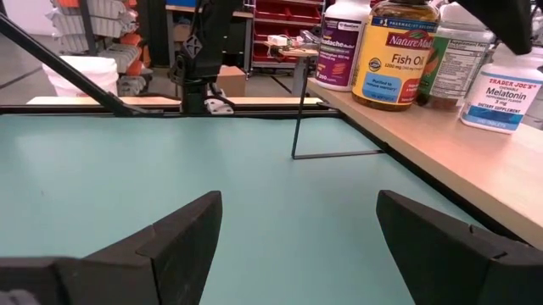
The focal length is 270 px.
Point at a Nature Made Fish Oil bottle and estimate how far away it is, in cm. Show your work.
Position in the image: (396, 52)
Opposite edges: (360, 43), (426, 60)
Apparent size = √((426 - 360)² + (60 - 43)²) = 68 px
Physical size ≈ 7.2 cm
Distance = focal length · physical size / apparent size = 270 · 7.2 / 68 = 28.6 cm
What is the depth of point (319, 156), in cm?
50.9
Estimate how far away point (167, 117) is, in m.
0.578
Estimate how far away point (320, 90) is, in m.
0.384
